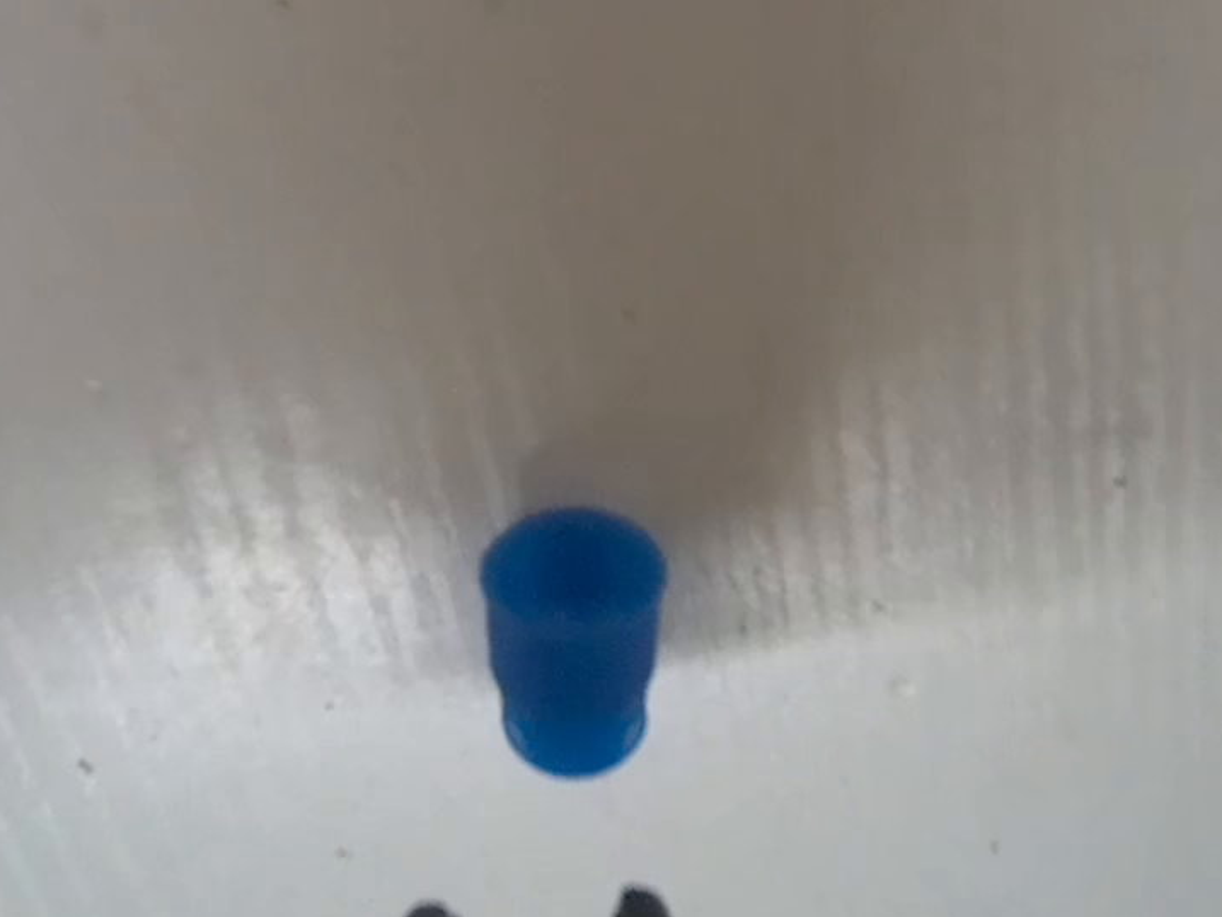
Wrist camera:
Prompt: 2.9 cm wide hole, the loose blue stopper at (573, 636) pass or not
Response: yes

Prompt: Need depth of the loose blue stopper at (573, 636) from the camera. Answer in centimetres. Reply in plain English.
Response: The loose blue stopper at (573, 636) is at a depth of 10.8 cm.

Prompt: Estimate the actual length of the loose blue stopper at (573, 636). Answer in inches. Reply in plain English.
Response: The estimated length of the loose blue stopper at (573, 636) is 1.0 in.

